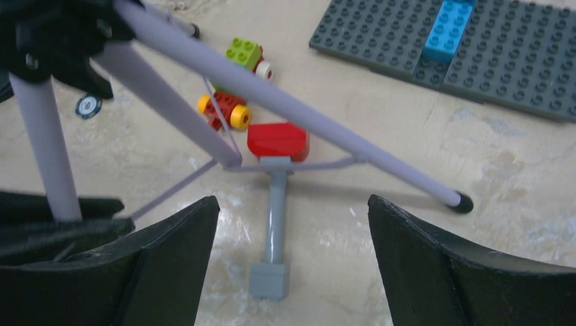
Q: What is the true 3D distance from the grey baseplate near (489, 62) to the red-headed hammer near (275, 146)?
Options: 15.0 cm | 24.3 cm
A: 24.3 cm
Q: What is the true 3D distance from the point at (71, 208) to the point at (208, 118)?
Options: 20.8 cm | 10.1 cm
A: 20.8 cm
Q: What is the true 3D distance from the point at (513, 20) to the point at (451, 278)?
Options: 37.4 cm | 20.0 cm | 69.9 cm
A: 37.4 cm
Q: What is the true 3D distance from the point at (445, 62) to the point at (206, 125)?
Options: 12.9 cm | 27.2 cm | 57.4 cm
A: 27.2 cm
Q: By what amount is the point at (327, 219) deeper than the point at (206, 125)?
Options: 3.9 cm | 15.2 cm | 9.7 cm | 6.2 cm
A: 9.7 cm
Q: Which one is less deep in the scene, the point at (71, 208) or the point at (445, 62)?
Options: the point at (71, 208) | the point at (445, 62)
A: the point at (71, 208)
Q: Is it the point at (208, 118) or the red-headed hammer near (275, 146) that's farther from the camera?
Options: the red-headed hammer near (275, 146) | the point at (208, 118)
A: the point at (208, 118)
